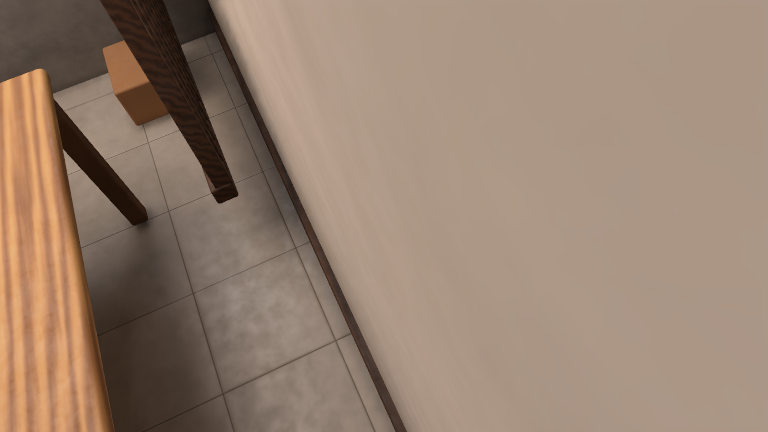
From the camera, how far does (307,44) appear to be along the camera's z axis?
0.319 metres

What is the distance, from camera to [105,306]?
7.268 ft

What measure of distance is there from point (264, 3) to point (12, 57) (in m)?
2.809

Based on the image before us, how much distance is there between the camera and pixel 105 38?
278.4 cm

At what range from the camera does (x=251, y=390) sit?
1.981 metres

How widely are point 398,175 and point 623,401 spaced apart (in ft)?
0.446

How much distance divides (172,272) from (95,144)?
850mm

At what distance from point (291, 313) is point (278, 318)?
0.164 feet

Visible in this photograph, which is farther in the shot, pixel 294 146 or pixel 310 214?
pixel 310 214

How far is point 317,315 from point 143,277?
2.385ft

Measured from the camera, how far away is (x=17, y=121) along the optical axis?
67.16 inches

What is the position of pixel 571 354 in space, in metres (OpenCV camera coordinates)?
(0.043, 0.032, 0.133)

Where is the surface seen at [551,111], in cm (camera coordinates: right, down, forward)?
(2.7, -1.7, 9.4)

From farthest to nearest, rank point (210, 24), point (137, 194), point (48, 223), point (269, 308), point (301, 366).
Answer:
point (210, 24)
point (137, 194)
point (269, 308)
point (301, 366)
point (48, 223)

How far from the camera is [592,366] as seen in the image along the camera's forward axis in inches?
4.87

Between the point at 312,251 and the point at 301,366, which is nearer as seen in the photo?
the point at 301,366

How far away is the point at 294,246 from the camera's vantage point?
2268mm

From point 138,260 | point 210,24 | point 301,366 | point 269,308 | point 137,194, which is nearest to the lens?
point 301,366

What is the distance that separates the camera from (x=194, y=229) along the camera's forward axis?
2.361m

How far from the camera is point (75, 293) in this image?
1374 mm

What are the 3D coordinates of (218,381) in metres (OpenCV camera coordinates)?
(-0.573, 0.573, 2.011)

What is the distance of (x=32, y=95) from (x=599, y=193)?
6.662 ft

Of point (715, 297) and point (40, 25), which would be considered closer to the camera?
point (715, 297)
